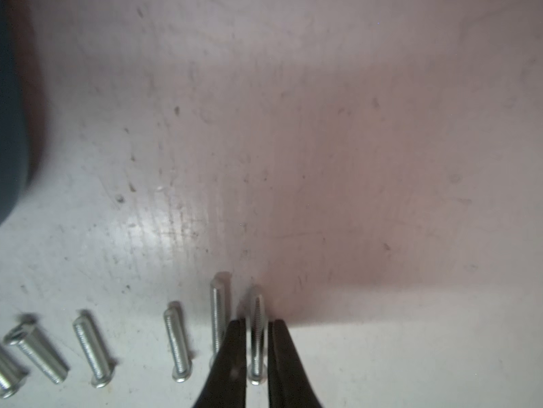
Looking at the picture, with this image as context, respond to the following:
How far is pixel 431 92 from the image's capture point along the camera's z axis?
2.73 inches

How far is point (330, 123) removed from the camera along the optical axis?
0.233ft

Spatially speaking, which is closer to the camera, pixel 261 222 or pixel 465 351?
pixel 261 222

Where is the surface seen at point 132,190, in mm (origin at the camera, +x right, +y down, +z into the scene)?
(-47, -4, 75)

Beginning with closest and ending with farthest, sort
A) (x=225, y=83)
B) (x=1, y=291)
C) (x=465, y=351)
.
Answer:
(x=225, y=83) → (x=1, y=291) → (x=465, y=351)

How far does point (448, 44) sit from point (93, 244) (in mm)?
130

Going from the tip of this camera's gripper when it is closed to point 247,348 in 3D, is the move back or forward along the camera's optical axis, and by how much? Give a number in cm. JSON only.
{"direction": "back", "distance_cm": 1.9}

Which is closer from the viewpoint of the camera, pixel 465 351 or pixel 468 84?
pixel 468 84

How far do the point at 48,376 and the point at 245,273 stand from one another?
0.348 feet

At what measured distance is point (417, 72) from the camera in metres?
0.067

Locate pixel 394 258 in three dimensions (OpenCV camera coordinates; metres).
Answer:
(0.049, 0.020, 0.094)

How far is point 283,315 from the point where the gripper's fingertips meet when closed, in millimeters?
11

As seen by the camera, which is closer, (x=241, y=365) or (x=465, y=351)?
(x=241, y=365)

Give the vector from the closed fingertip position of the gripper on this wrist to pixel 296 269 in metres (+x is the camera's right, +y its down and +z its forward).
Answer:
(0.012, -0.026, -0.003)

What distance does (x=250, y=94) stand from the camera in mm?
67

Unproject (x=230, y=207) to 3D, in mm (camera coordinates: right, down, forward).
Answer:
(-15, 1, 80)

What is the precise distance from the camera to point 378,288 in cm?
10.0

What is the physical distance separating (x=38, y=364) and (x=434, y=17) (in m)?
0.192

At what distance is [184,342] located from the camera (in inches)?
4.10

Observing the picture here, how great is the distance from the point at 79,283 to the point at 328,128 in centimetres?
11.0

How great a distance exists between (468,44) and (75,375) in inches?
7.89

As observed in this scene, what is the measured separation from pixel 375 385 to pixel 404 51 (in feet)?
0.479

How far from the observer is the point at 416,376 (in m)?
0.124

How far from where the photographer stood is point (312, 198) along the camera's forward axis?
0.263 ft

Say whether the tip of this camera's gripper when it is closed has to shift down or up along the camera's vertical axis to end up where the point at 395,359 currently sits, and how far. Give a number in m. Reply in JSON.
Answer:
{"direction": "down", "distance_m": 0.023}

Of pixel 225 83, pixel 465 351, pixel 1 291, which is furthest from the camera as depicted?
pixel 465 351

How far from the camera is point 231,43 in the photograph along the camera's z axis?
6.2 centimetres
